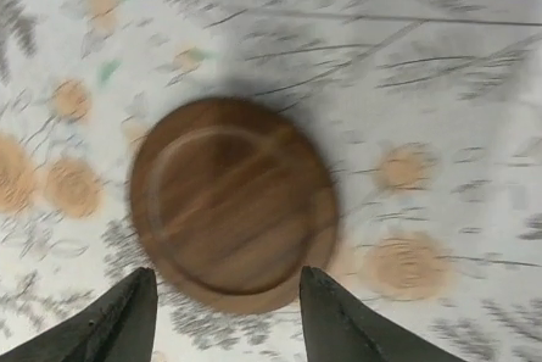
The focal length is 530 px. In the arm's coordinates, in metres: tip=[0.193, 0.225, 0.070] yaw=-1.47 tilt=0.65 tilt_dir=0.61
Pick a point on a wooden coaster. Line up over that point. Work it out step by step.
Wooden coaster: at (230, 187)
Spot straight below the gripper: (283, 215)
Error right in the picture ≈ -0.021 m
Error up in the picture ≈ 0.009 m
Picture right, in the arm's axes = (cos(yaw), sin(yaw)) = (cos(-1.47), sin(-1.47)) = (0.101, -0.995)
Picture up, in the arm's axes = (-sin(yaw), cos(yaw)) = (0.995, 0.101)
Move = error right * picture right + error up * picture up = -0.021 * (0.101, -0.995) + 0.009 * (0.995, 0.101) = (0.007, 0.022) m
Goal = tip + move = (0.193, 0.225) + (0.007, 0.022) = (0.200, 0.247) m
Length of the move = sqrt(0.007^2 + 0.022^2) = 0.023 m
Lined up already (within 0.02 m)? 0.023 >= 0.02, so no
